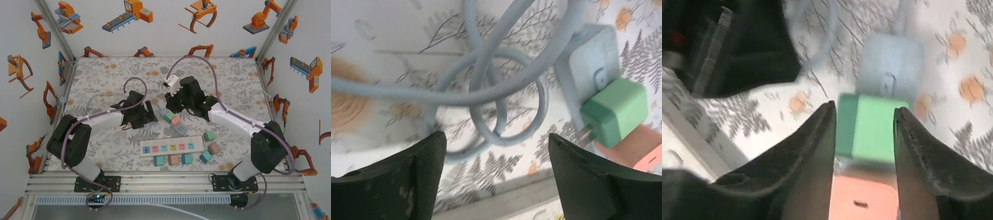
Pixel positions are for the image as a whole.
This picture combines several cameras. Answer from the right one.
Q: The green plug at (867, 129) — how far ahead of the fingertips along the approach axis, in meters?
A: 0.040 m
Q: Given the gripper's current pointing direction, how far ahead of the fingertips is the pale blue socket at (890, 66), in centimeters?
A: 8.9 cm
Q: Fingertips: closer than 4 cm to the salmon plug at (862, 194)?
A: No
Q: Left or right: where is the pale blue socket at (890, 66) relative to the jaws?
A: Right
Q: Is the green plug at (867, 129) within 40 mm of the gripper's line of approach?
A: No
